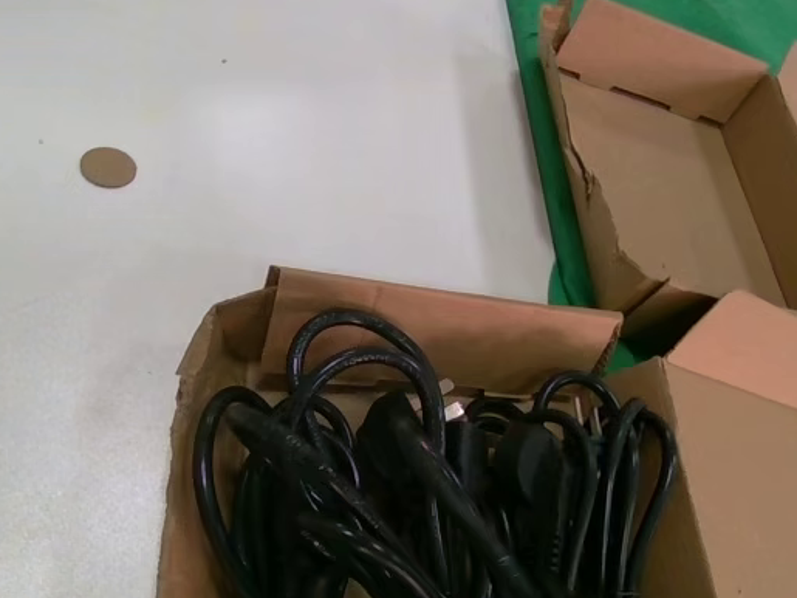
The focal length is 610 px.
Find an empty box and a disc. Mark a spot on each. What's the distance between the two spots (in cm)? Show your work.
Empty box: pixel (680, 182), depth: about 45.4 cm
Disc: pixel (109, 168), depth: about 30.2 cm
Offset in the image plane: about 36.2 cm
Depth offset = 45.4 - 30.2 = 15.2 cm
Straight-line distance = sqrt(offset in the image plane^2 + depth offset^2) = sqrt(36.2^2 + 15.2^2) = 39.3 cm
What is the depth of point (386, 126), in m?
0.382
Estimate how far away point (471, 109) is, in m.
0.416
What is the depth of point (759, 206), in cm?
46.6
